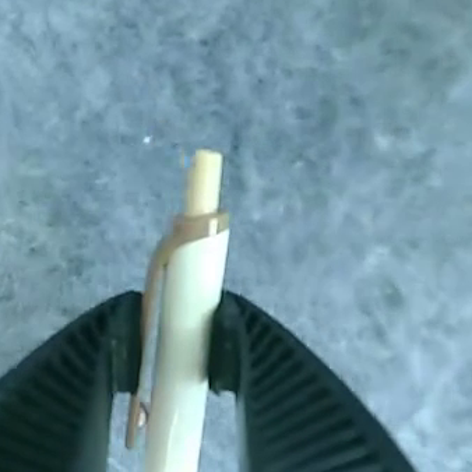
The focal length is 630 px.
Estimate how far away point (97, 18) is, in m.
0.136
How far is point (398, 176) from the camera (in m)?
0.142
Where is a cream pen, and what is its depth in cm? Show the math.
Location: (189, 275)
Endpoints: (141, 333), (209, 342)
Size in pixels = sqrt((209 - 141)^2 + (342 - 333)^2) = 69 px
Real size: about 1.4 cm
Distance = focal length * real size / size in pixels = 630 * 1.4 / 69 = 12.8 cm
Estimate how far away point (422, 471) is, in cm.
15.6
